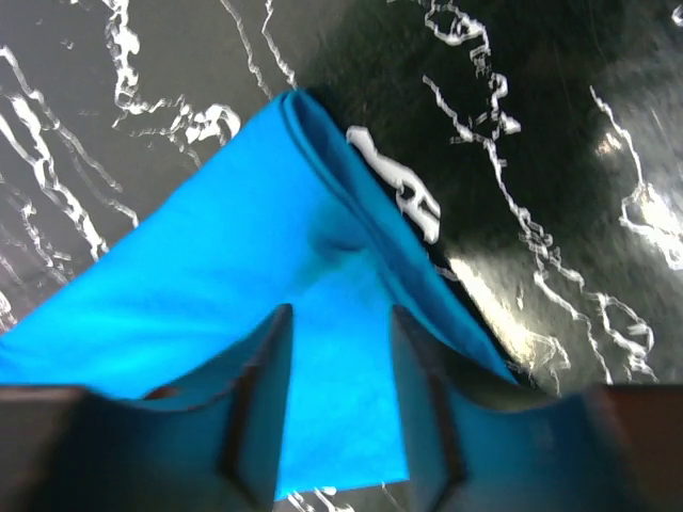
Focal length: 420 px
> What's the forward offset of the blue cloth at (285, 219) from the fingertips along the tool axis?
Roughly 4.5 cm.
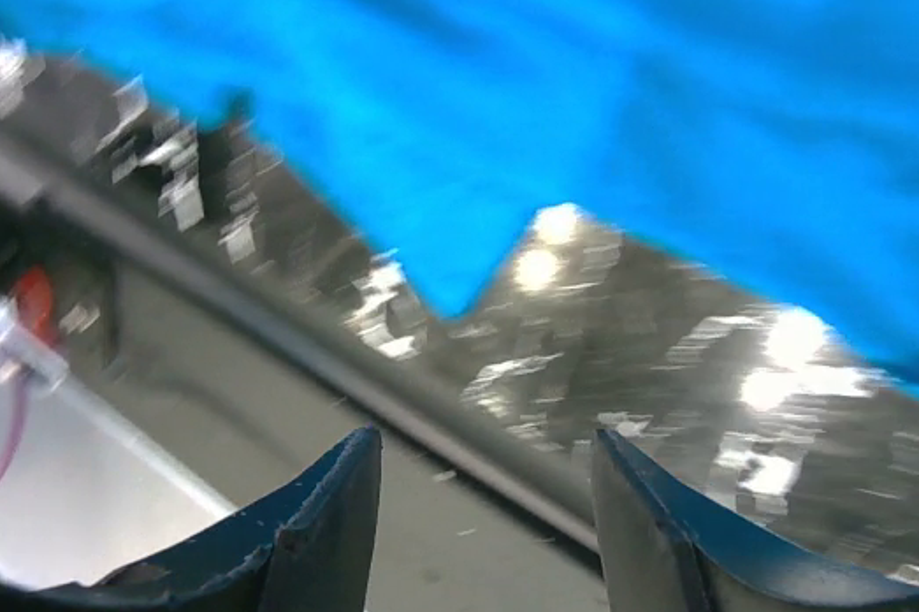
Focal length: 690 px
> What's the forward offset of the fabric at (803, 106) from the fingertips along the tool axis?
Roughly 8.1 cm.
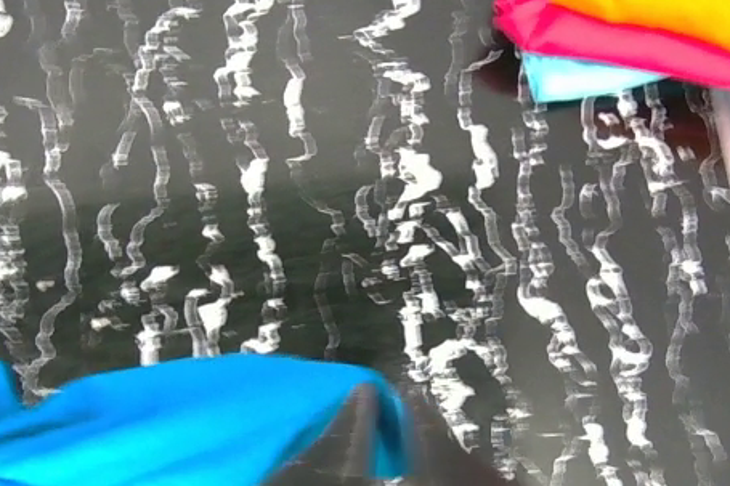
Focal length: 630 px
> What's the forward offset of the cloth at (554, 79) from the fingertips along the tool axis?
Roughly 37.8 cm.
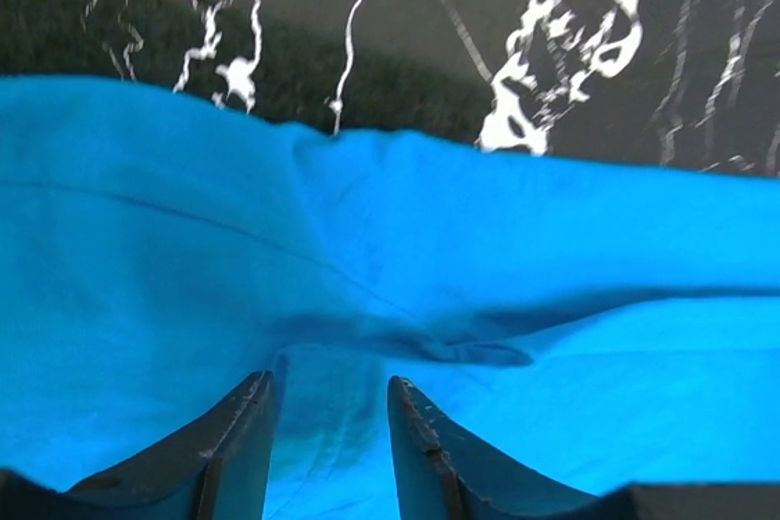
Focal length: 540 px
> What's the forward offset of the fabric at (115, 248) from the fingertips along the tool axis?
Roughly 2.1 cm.
